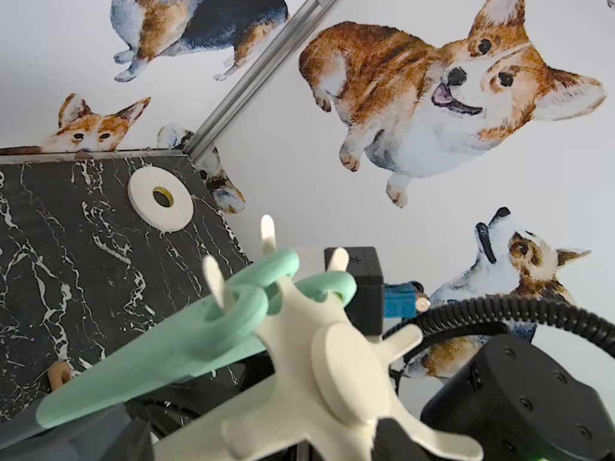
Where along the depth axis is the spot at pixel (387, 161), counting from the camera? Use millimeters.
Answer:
~682 millimeters
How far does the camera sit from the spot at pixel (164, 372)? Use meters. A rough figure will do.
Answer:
~0.12 meters
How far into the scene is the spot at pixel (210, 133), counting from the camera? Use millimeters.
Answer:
~798 millimeters
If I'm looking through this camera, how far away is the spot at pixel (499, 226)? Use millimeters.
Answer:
~628 millimeters
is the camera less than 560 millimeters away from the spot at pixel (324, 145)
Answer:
no
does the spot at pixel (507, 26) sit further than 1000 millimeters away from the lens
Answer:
no
